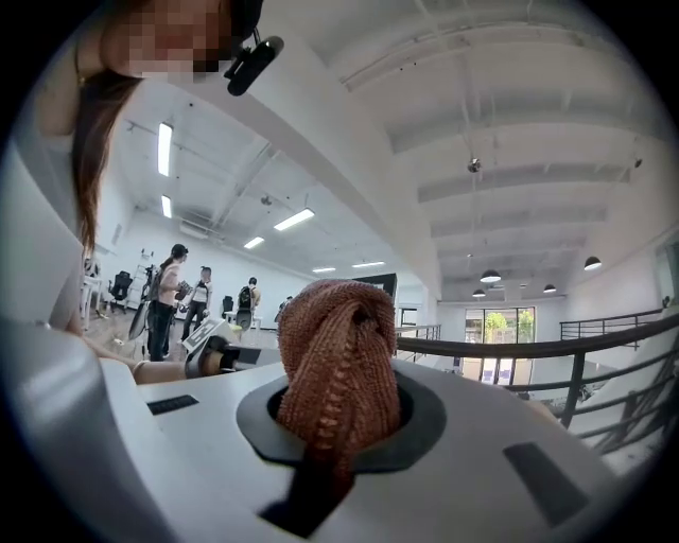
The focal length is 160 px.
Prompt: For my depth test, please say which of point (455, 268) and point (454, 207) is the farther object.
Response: point (455, 268)

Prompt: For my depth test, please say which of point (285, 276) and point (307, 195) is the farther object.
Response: point (285, 276)

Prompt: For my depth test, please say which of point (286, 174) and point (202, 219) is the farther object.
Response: point (202, 219)

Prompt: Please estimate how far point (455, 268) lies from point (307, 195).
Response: about 6.07 m

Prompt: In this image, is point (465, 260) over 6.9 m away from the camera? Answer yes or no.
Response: no

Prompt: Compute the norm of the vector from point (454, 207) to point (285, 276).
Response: about 7.09 m

